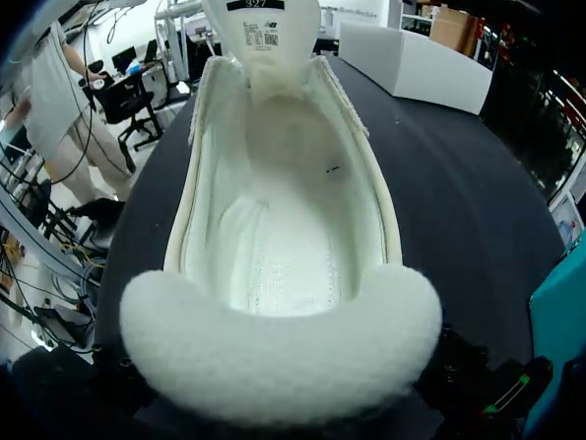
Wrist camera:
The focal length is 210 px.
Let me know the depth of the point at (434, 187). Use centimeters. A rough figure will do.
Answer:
18
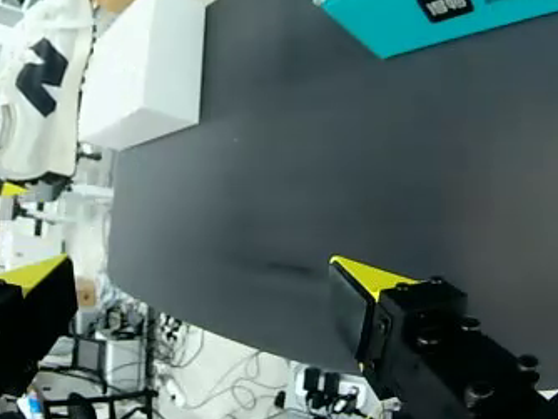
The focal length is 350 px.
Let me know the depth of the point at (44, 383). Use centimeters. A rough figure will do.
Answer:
195
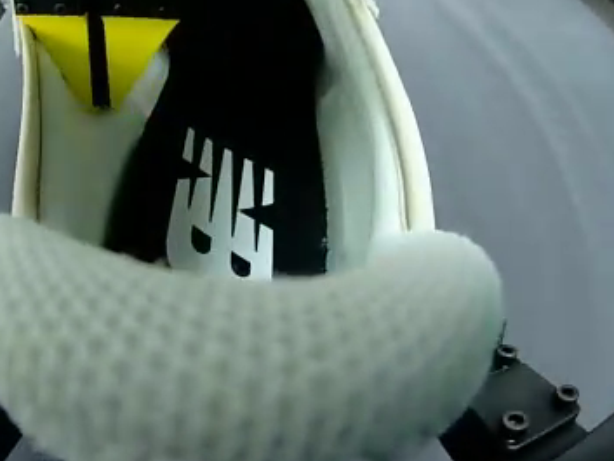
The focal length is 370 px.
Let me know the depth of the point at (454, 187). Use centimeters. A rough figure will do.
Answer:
17
